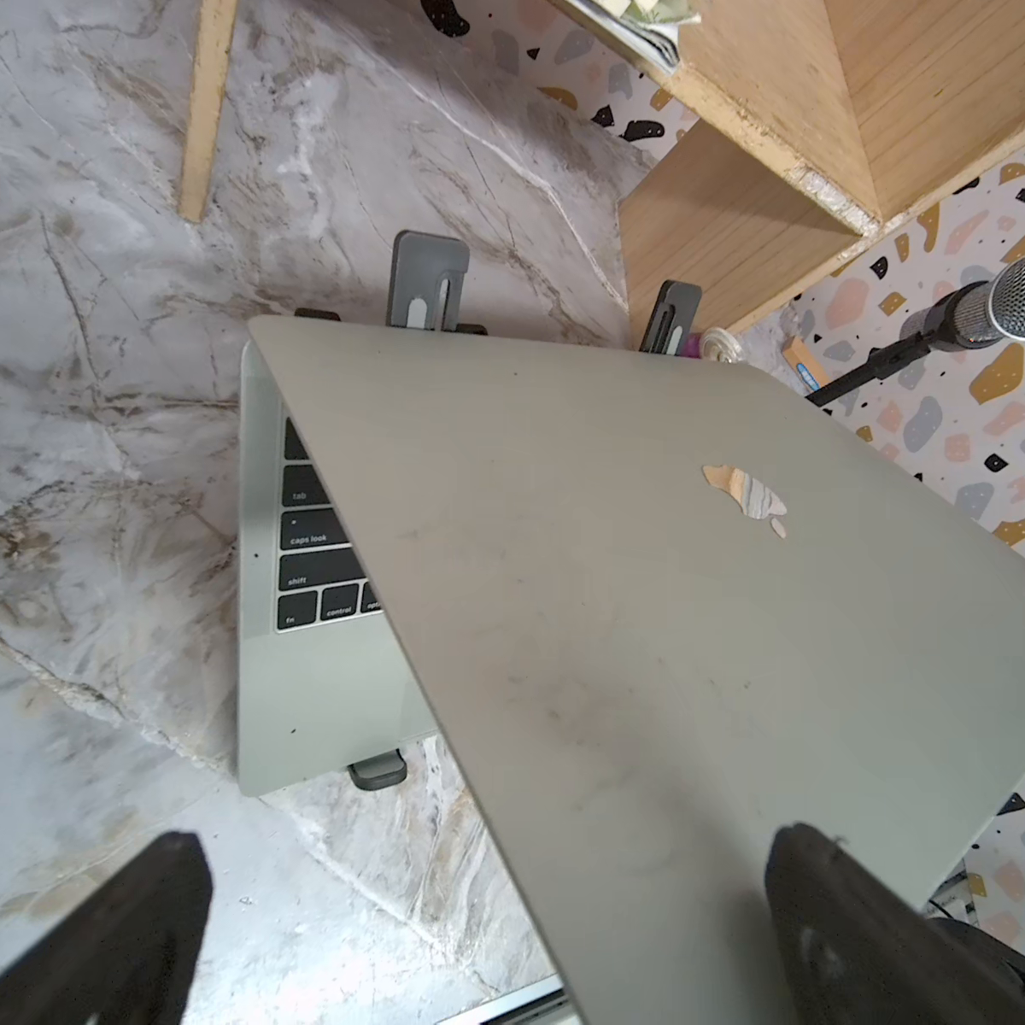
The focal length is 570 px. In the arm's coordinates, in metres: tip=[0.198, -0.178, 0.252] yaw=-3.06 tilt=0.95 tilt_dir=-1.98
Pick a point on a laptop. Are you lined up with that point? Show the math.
Laptop: at (722, 642)
Spot straight below the gripper: (493, 860)
Offset right in the image ≈ 0.075 m
Offset up in the image ≈ 0.040 m
Image right, in the arm's axes = (cos(yaw), sin(yaw)) = (cos(-3.06), sin(-3.06)) = (-0.997, -0.082)
Image up, in the arm's axes = (-sin(yaw), cos(yaw)) = (0.082, -0.997)
Move = offset right × image right + offset up × image up = 0.075 × (-0.997, -0.082) + 0.040 × (0.082, -0.997) = (-0.071, -0.046) m
Goal = tip + move = (0.198, -0.178) + (-0.071, -0.046) = (0.127, -0.224) m
Distance to move = √((-0.071)² + (-0.046)²) = 0.085 m
Lined up (within 0.02 m)? 0.085 ≥ 0.02, so no
